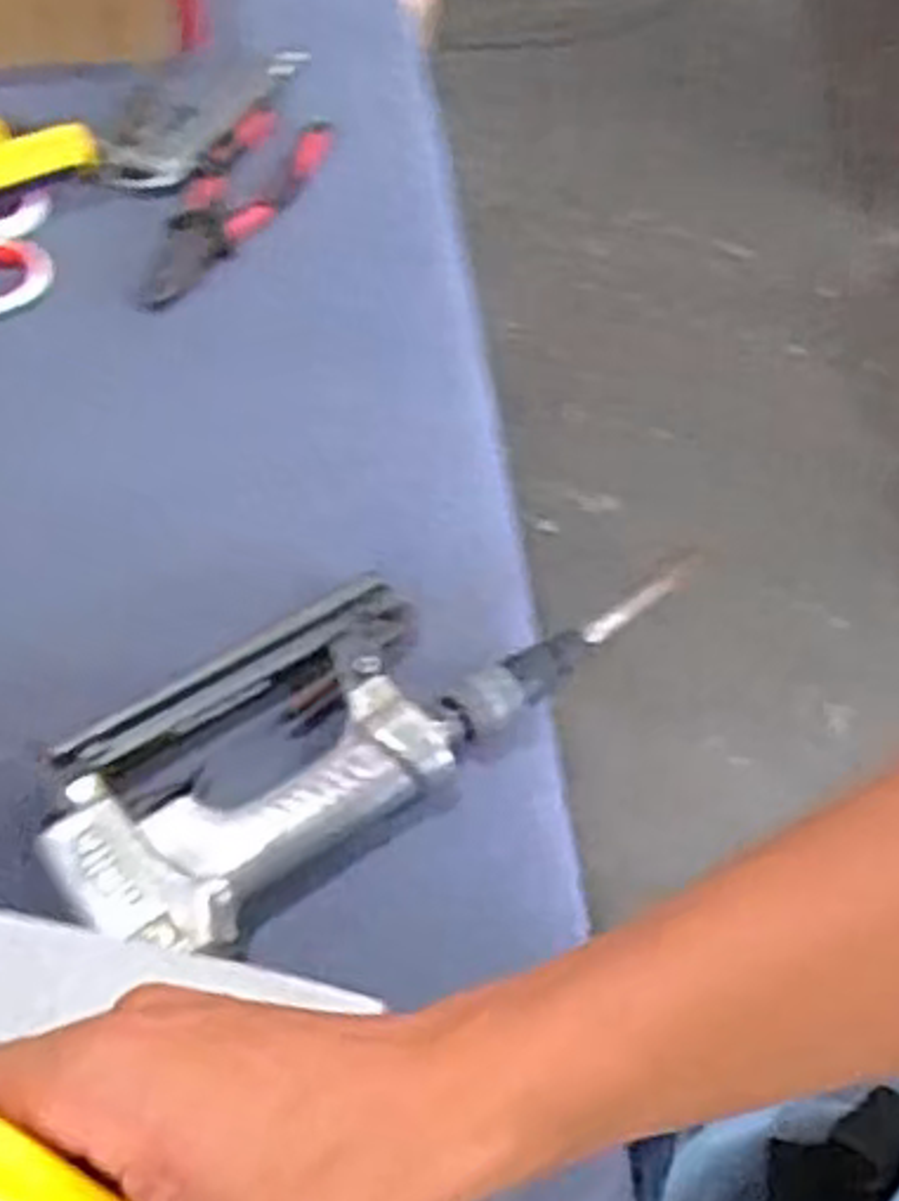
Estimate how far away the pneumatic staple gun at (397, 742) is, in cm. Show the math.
Edges: (182, 953), (681, 570)
True size ≈ 28.1 cm
Apparent size = sqrt((681 - 182)^2 + (953 - 570)^2) = 629 px
Focal length ≈ 1320 px
Depth = focal length * true size / apparent size = 1320 * 28.1 / 629 = 59.0 cm
